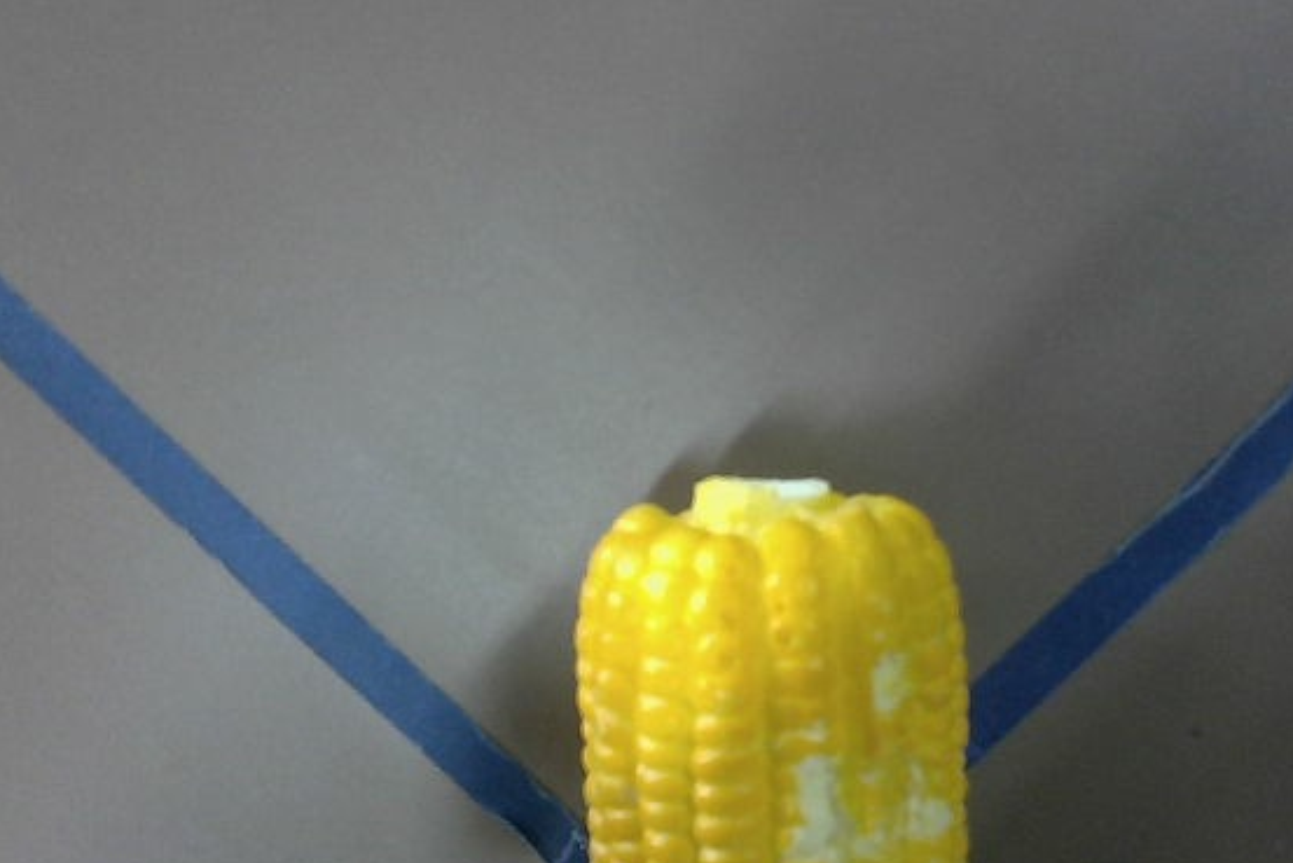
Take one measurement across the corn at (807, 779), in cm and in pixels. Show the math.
Physical span ≈ 5.1 cm
Endpoints: (586, 782), (965, 778)
Span in pixels = √((965 − 586)² + (782 − 778)²) = 379 px
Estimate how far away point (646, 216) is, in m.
0.175
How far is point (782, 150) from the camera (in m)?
0.172
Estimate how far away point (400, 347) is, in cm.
18.0
